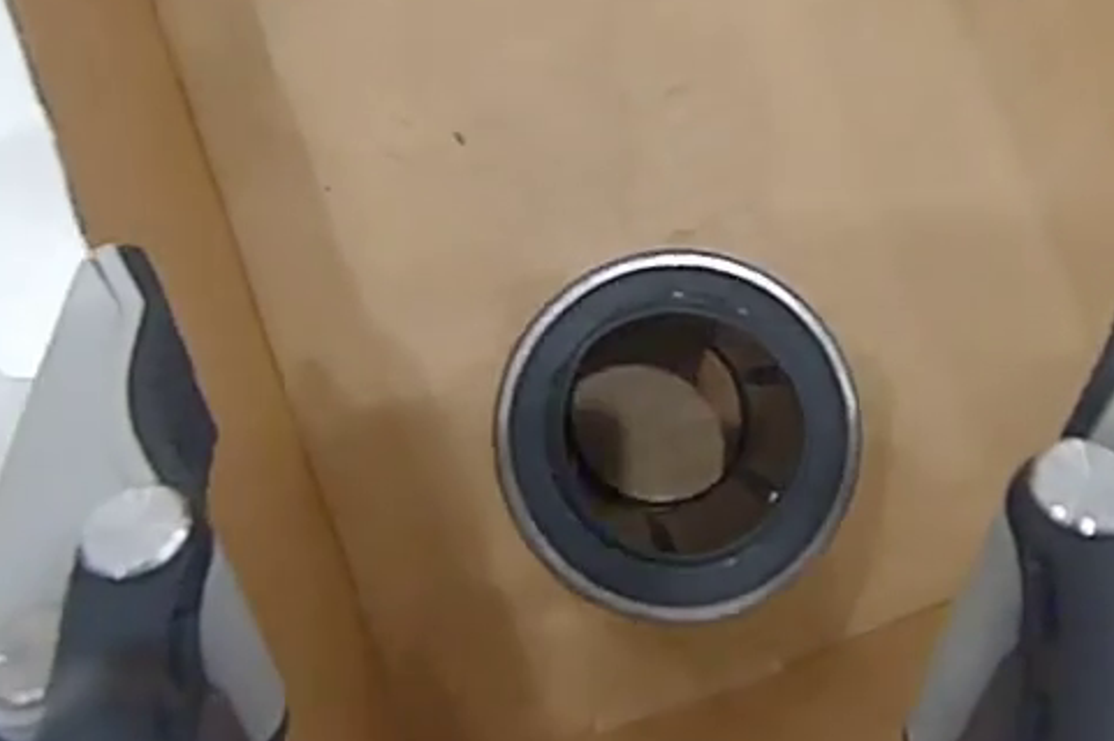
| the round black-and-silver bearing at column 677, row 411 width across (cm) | 5 |
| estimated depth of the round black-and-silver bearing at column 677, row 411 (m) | 0.21 |
